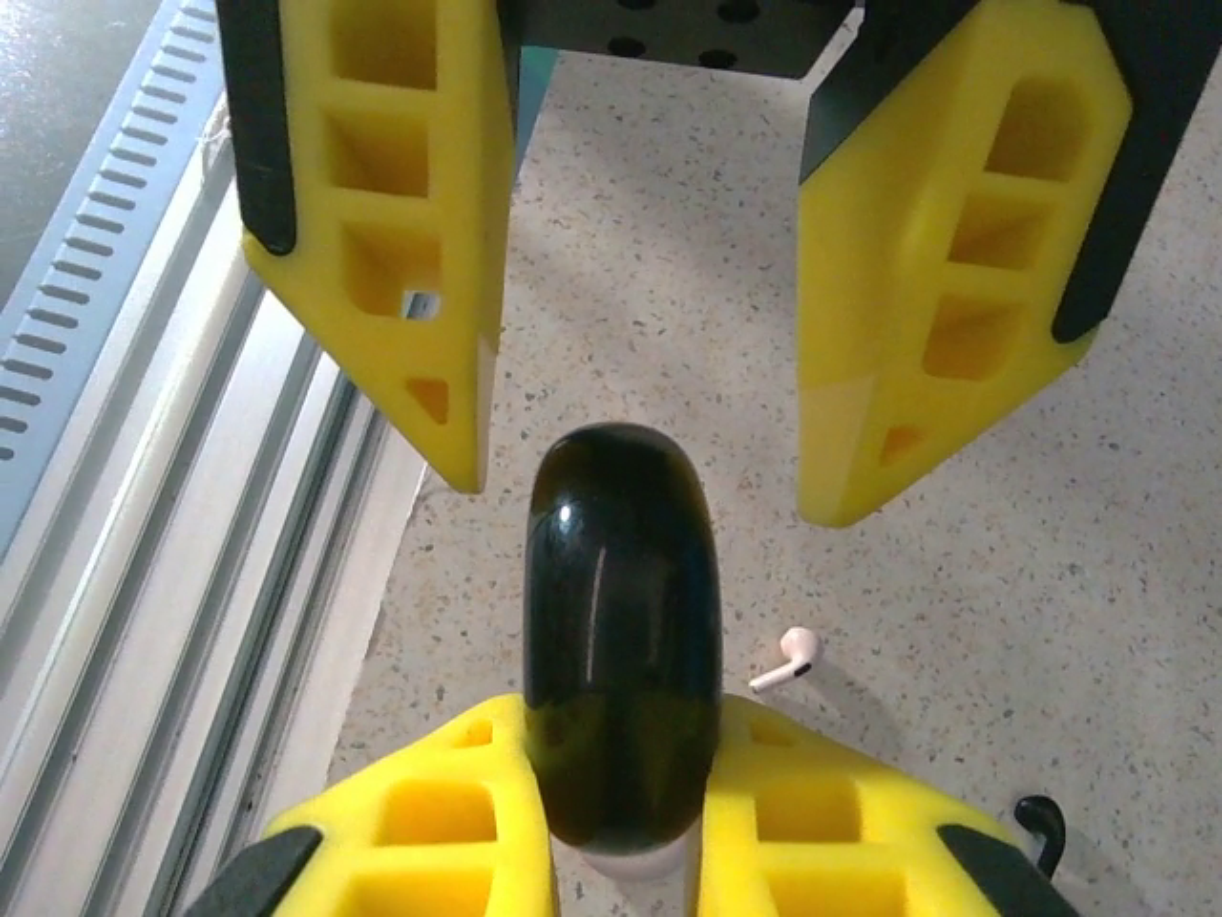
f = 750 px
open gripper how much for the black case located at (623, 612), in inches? 0.7in
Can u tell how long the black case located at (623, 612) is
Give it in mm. 44mm
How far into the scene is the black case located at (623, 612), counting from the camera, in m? 0.068m
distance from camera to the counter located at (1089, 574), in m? 0.325m
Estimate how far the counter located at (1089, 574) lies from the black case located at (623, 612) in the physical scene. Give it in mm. 332mm
